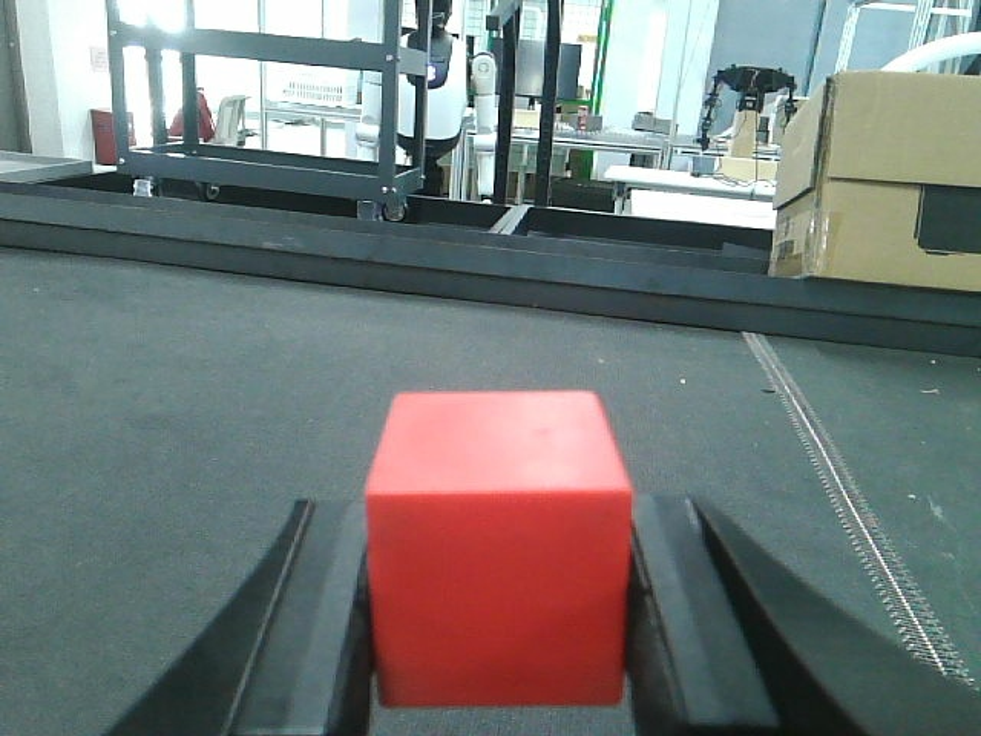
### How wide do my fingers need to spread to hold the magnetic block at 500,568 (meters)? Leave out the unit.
0.033

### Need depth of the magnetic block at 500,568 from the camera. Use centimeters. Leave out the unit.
9.4

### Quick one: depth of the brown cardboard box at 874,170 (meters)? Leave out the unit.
0.888

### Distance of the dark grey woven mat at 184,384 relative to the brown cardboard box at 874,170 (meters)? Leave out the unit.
0.788

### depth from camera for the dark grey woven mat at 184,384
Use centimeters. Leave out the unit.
70.9

